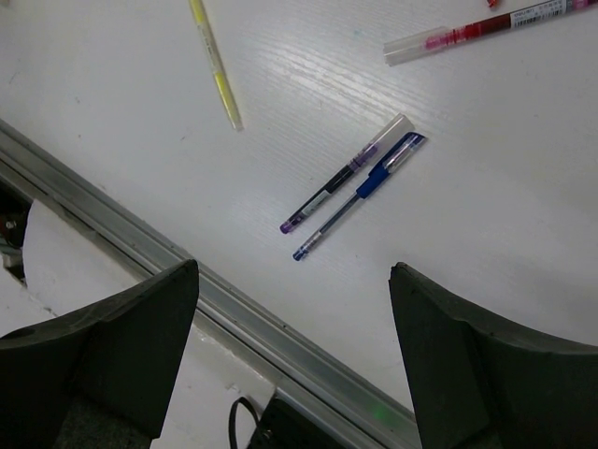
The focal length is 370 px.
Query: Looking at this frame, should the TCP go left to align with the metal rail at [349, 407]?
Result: no
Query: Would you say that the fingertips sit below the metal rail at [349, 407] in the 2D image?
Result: no
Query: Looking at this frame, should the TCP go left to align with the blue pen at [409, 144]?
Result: no
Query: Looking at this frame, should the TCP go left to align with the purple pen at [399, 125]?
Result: no
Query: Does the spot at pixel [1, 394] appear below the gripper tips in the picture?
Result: yes
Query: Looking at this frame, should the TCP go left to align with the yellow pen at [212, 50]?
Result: yes
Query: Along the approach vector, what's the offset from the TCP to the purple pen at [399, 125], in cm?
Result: about 15 cm
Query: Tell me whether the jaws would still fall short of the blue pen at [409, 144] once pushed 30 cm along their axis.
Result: no
